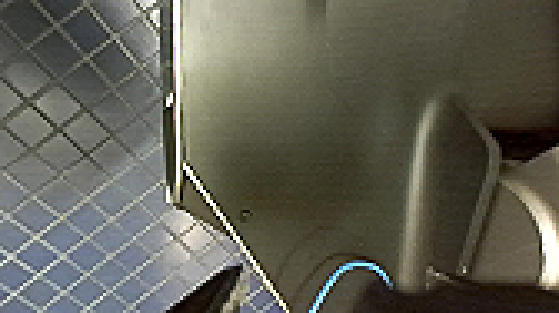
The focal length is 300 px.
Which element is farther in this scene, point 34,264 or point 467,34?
point 34,264

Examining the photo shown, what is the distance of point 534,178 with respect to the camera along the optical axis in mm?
205

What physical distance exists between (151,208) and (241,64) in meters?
0.397

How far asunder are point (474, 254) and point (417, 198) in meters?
0.063

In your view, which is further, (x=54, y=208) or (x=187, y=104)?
(x=54, y=208)

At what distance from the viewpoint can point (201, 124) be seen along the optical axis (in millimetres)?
198

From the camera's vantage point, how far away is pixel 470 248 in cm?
23.2

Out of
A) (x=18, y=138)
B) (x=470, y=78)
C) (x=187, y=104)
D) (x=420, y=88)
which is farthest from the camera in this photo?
(x=18, y=138)

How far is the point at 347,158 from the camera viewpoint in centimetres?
23.1

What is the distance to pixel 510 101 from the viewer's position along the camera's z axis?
1.004 ft

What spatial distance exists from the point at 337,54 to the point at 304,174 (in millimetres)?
91

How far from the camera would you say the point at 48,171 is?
45.8 centimetres

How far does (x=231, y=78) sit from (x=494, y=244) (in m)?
0.230

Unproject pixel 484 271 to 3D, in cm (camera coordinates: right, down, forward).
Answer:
(16.4, 8.3, 23.2)

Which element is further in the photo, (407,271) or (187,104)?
(407,271)

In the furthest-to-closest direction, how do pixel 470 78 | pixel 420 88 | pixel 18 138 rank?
pixel 18 138 → pixel 470 78 → pixel 420 88

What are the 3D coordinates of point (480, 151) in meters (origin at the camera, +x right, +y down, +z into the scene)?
(0.150, -0.010, 0.217)

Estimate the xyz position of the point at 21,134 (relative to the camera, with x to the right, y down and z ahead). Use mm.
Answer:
(-372, -44, 434)

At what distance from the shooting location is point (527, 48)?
304mm

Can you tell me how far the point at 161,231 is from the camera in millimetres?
534

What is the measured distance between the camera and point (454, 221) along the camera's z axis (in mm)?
234

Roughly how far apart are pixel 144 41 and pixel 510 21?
45.2cm

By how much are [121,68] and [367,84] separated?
37.6 cm
